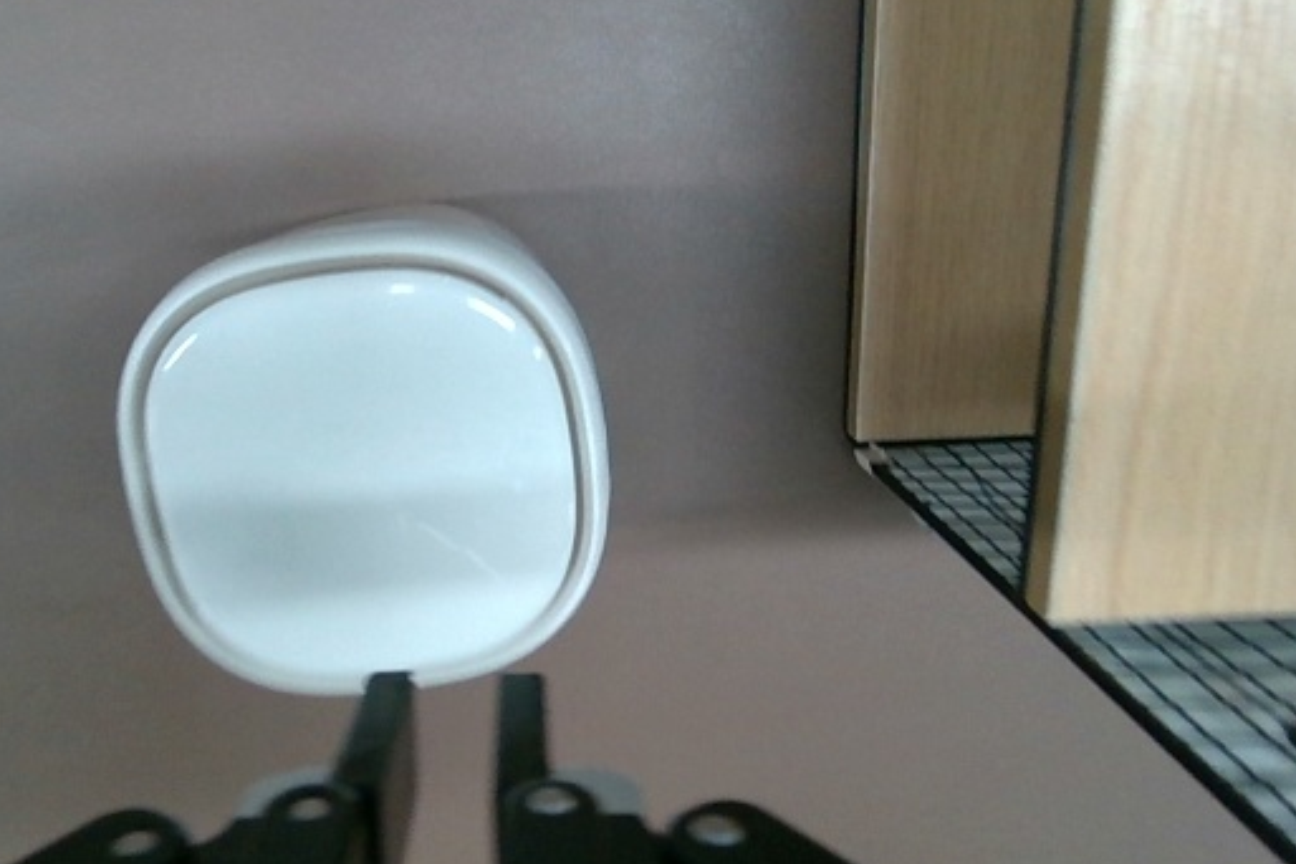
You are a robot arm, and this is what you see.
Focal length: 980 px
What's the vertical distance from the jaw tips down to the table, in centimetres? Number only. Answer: 25.3
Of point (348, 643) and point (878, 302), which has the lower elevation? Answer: point (878, 302)
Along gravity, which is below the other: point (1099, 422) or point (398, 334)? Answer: point (398, 334)
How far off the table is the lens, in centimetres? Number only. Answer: 39.0
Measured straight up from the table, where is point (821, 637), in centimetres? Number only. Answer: 0.0
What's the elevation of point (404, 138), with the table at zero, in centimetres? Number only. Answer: 0.0
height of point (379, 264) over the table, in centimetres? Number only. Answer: 13.5
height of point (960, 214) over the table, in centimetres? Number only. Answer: 1.6
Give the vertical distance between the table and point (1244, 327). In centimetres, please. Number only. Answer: 16.5
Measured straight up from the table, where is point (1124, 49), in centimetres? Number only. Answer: 16.5
